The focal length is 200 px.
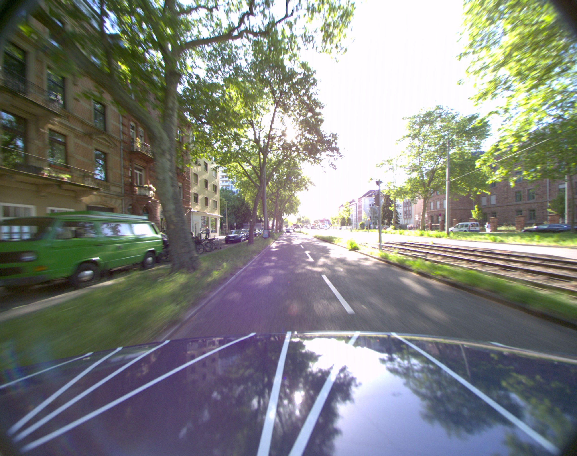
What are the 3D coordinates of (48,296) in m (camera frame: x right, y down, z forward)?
(-6.08, 1.67, 5.11)

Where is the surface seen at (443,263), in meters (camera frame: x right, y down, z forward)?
(6.95, 1.50, 9.18)

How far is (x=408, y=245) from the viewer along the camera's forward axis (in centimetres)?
1776

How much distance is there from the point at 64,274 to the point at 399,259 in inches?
431

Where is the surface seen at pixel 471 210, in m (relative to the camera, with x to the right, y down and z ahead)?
(44.28, -4.90, 49.44)

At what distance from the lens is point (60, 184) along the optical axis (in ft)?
35.4

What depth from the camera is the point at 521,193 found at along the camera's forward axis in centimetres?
3931

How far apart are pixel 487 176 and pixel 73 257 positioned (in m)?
47.7

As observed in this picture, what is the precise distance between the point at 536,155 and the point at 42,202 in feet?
112

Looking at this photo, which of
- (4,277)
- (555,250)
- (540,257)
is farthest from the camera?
(555,250)

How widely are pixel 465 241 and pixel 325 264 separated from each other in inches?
807

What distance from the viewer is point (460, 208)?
49.3 metres

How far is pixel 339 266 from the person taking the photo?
8.46 m

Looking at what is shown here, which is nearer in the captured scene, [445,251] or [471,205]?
[445,251]

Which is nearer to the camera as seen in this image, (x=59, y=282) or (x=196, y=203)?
(x=59, y=282)

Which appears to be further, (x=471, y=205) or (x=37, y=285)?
(x=471, y=205)

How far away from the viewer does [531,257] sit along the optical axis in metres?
9.56

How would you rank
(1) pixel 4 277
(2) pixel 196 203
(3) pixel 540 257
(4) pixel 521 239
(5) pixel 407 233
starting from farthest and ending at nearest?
(5) pixel 407 233, (2) pixel 196 203, (4) pixel 521 239, (3) pixel 540 257, (1) pixel 4 277

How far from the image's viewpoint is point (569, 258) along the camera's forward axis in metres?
9.29

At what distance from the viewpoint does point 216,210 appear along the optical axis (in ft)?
123

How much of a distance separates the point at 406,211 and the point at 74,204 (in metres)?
87.4

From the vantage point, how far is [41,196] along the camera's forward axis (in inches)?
426

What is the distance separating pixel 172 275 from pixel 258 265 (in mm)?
4249
